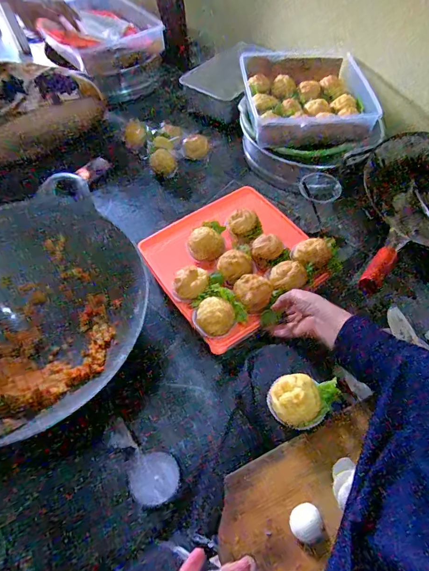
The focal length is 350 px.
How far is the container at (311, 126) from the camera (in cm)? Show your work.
Endpoints: (246, 99), (379, 100)
Real span ≈ 33.3 cm
Span in the image = sqrt((379 - 246)^2 + (100 - 99)^2) = 133 px
Distance from the camera = focal length * real span / span in the image = 350 * 33.3 / 133 = 87.6 cm
